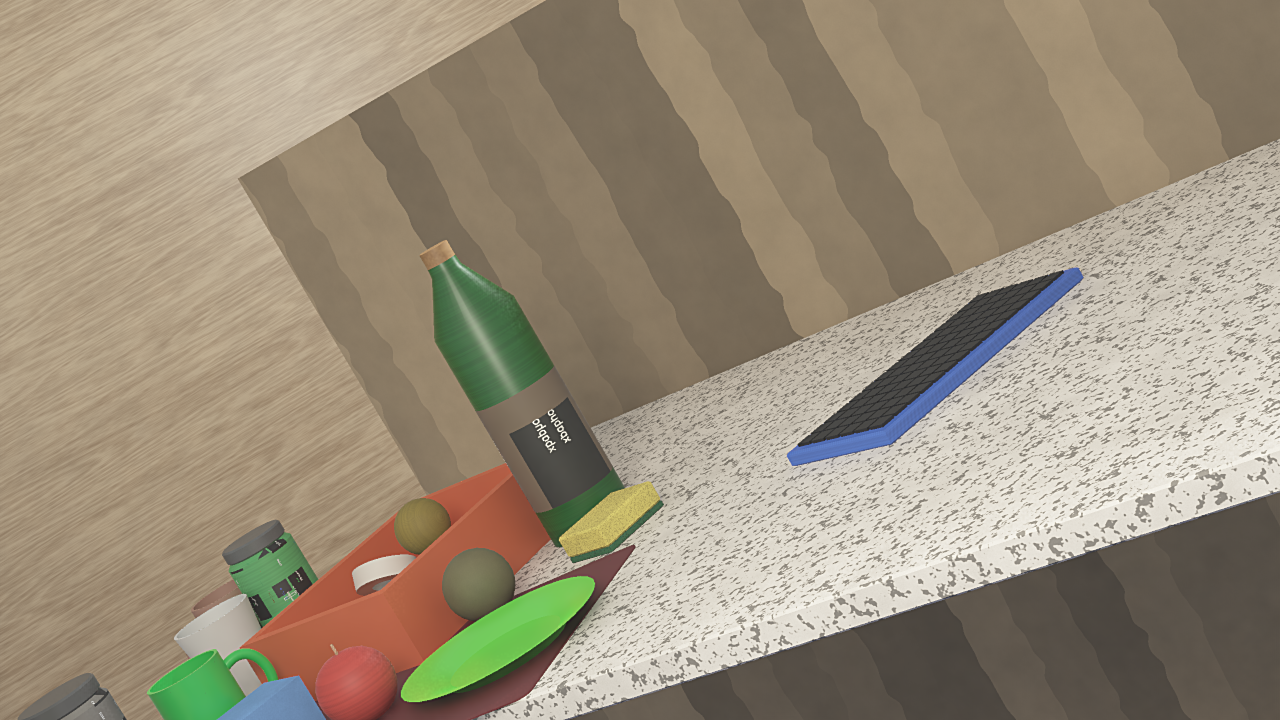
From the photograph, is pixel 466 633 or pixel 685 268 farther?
pixel 685 268

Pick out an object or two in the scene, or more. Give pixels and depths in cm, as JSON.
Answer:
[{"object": "plate", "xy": [499, 641], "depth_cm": 183.3}]

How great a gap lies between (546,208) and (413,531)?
0.506 m

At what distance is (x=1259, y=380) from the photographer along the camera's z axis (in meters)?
1.437

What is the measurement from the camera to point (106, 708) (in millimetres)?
1864

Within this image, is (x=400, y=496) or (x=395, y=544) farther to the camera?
(x=400, y=496)

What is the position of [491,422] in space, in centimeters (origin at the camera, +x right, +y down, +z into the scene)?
(-14.2, 6.0, 203.1)

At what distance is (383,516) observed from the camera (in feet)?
14.324

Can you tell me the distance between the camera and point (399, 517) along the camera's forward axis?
210.5 cm

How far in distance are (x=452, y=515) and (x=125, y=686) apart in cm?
219.7

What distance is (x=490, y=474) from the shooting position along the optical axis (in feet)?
7.137

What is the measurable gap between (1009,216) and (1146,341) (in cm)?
55.9

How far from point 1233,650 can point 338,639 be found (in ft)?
3.208

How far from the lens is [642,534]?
1938mm

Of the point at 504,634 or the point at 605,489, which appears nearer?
the point at 504,634

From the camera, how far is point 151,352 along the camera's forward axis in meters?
4.221

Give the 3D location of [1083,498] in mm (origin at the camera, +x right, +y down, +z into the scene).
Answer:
(293, 91, 1406)

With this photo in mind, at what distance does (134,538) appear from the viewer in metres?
4.209
